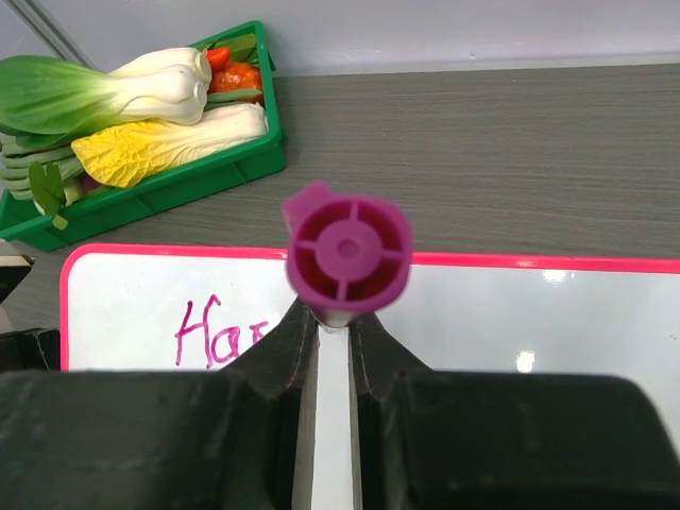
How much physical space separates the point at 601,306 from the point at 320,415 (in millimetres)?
139

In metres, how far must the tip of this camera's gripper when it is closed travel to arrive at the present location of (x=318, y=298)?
0.10

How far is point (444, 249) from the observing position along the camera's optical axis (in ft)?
1.29

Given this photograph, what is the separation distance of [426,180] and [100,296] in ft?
1.04

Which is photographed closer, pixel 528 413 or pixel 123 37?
pixel 528 413

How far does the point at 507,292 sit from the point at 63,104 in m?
0.46

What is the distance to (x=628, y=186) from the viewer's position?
374 millimetres

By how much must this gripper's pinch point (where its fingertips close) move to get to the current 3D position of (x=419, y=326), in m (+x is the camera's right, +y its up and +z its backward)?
(0.039, -0.016, -0.045)

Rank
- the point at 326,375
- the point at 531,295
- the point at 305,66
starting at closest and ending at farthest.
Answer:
1. the point at 531,295
2. the point at 326,375
3. the point at 305,66

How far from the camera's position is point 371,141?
1.579ft

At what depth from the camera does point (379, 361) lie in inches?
3.37

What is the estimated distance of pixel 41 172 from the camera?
0.42 m

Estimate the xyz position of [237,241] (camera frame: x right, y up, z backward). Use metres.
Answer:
(-0.116, 0.015, -0.463)

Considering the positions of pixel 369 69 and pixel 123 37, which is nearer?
pixel 369 69

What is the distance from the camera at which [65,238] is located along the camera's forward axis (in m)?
0.51

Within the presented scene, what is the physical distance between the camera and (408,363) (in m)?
0.09

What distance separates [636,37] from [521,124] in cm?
17.2

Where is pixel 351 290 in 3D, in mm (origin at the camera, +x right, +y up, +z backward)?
(1, -5, -55)

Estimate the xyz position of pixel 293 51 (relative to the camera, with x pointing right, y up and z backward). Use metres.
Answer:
(-0.069, 0.294, -0.599)

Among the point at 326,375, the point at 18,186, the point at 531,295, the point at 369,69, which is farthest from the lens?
the point at 369,69

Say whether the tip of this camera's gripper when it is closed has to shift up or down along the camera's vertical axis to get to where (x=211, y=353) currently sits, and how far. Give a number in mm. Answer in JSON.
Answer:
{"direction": "down", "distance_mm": 36}

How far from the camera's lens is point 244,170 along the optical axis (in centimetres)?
47.6

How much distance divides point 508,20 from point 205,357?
0.49 m

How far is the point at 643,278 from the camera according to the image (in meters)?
0.17

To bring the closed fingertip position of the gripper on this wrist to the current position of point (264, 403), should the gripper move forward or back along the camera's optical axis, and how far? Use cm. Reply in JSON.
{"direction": "back", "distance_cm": 10.6}

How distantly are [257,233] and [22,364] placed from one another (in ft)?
0.81

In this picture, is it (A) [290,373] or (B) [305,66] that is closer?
(A) [290,373]
